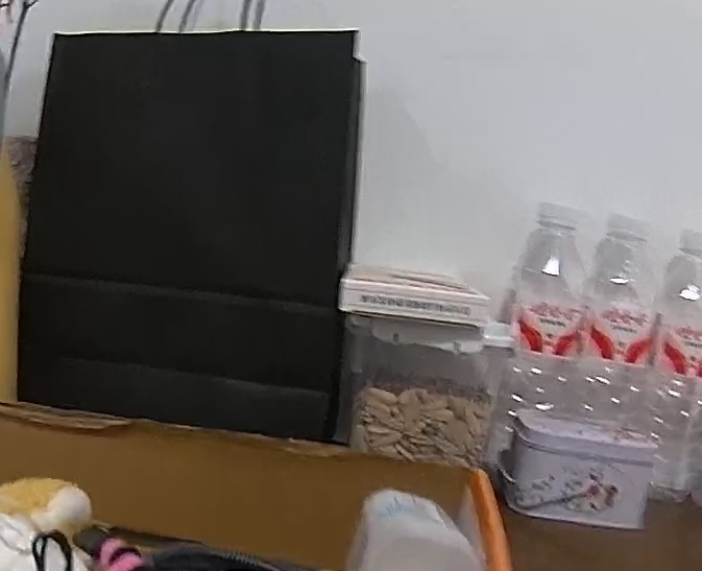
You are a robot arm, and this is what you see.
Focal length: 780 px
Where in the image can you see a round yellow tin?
The camera can't see the round yellow tin from here.
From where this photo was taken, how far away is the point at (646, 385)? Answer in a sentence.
The point at (646, 385) appears at a camera distance of 23.6 inches.
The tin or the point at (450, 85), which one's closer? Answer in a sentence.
Between the point at (450, 85) and the tin, the one that comes first in depth is the tin.
